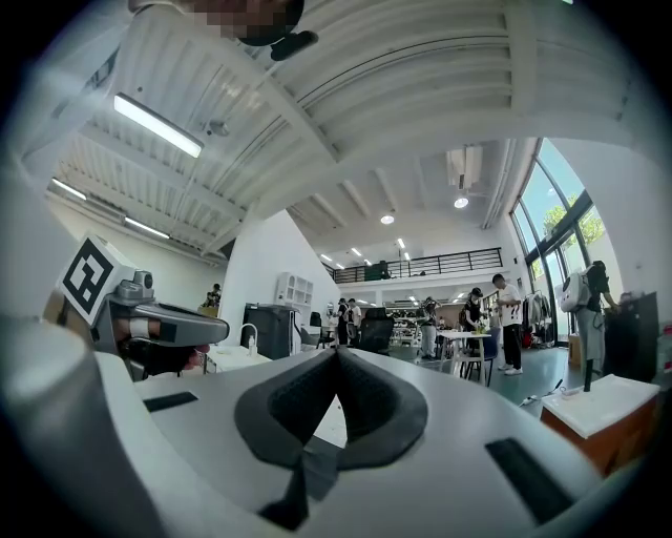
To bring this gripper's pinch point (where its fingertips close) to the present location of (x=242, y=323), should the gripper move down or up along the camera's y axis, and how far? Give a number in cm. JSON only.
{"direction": "down", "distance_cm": 65.5}

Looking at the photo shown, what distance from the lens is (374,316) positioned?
6.953 feet

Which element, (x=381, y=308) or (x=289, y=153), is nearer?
(x=289, y=153)

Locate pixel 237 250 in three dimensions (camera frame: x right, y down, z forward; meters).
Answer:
(-1.410, -0.272, 2.022)

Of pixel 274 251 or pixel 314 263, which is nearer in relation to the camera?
pixel 274 251

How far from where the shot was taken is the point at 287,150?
4.676 feet

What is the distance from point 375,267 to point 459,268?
11.492 feet

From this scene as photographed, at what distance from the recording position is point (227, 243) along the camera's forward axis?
308.8 cm

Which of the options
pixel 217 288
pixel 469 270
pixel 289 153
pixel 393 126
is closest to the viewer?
pixel 393 126

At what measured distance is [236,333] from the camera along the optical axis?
1774 mm

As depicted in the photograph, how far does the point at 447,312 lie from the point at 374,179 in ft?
22.147

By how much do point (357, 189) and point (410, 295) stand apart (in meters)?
5.124

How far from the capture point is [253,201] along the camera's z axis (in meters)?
2.215

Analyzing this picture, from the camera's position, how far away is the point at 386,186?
5504 mm

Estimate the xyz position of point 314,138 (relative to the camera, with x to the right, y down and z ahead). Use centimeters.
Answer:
(-20.1, -115.8, 115.0)

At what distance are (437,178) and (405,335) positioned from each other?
6189 millimetres

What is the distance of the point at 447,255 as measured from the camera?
5512mm

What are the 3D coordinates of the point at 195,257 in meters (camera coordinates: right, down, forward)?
(-3.850, -0.323, 3.461)

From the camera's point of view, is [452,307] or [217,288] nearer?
[217,288]

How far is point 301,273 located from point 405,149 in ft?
11.202

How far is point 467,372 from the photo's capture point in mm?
1809

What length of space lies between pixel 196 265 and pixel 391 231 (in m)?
7.448

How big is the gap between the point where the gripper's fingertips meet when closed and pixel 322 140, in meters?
1.681

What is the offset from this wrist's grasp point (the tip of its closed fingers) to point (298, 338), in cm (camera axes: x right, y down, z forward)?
(-52.5, 90.0, 194.3)

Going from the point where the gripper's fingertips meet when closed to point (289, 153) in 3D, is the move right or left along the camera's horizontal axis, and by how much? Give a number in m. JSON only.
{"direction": "left", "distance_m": 0.518}

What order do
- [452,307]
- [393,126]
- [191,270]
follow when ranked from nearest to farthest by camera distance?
[393,126] → [191,270] → [452,307]

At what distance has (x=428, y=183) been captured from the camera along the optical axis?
5.026 metres
